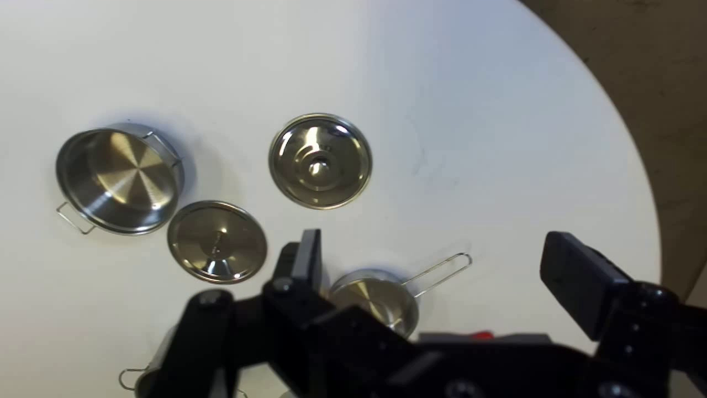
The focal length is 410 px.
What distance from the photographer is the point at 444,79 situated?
1.063 ft

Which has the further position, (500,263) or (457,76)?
(500,263)

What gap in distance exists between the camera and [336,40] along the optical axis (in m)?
0.317

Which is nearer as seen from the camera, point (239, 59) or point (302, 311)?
point (302, 311)

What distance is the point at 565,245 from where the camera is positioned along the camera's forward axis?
14.6cm

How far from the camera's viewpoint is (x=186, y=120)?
353mm

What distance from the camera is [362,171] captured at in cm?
36.0

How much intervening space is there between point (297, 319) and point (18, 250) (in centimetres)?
45.9

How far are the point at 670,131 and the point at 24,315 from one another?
1.286 meters

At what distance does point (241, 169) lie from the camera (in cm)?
37.0

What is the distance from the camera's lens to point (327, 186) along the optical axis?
1.205ft

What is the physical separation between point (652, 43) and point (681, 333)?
105.5cm

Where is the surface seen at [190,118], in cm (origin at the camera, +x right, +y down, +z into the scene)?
(-14.3, -7.1, 35.2)

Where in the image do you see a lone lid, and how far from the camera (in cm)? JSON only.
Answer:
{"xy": [320, 162], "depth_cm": 35.8}

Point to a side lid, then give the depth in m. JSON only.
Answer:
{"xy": [217, 242], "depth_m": 0.401}

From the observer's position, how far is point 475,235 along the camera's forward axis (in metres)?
0.379

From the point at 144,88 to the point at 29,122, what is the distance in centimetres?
11.6

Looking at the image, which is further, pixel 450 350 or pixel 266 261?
pixel 266 261

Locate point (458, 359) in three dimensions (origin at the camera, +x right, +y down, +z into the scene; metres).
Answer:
(0.022, 0.034, 0.086)
